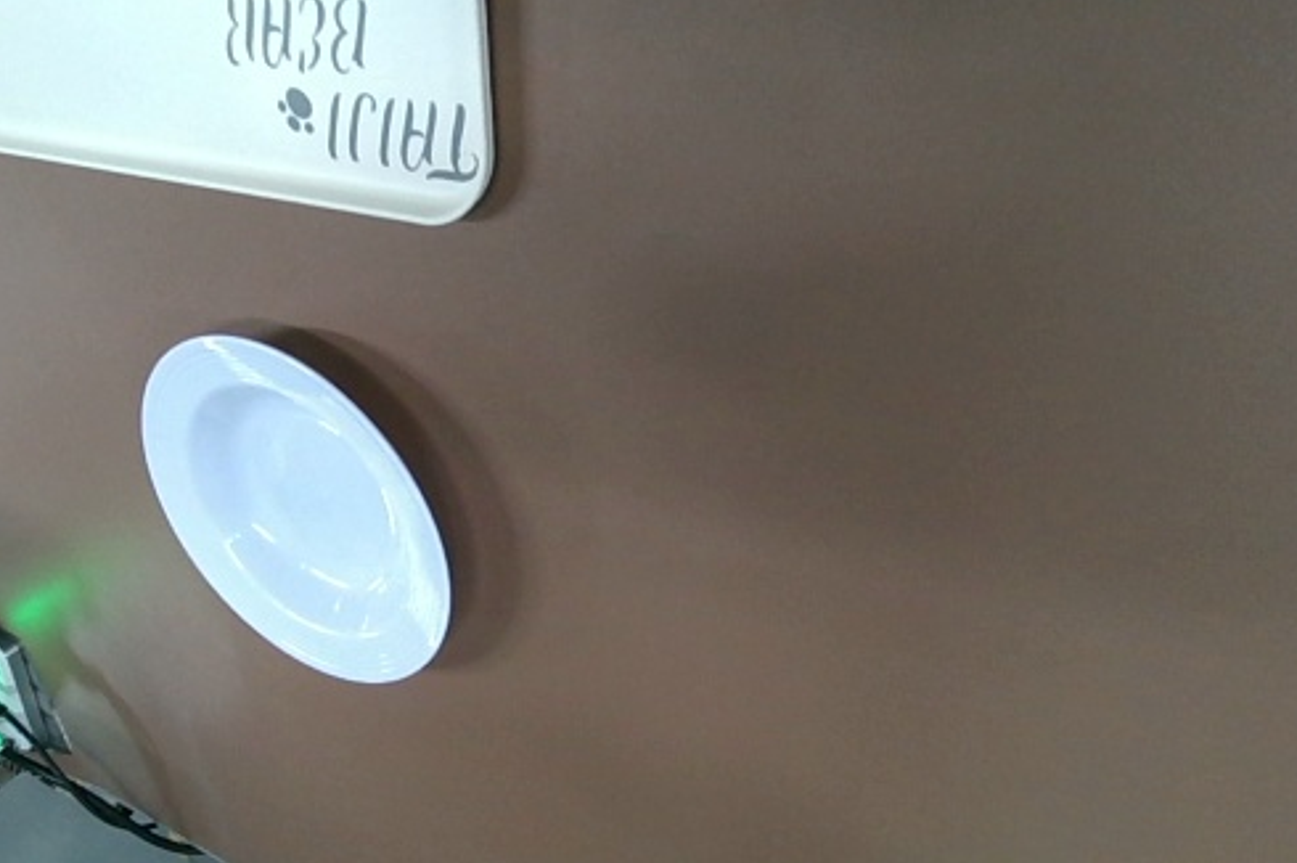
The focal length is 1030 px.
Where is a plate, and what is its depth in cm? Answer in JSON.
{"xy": [295, 509], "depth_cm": 60.1}
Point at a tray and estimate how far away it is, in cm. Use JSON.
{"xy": [189, 25], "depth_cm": 45.8}
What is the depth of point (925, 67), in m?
0.31
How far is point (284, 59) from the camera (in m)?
0.44
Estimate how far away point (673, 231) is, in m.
0.38
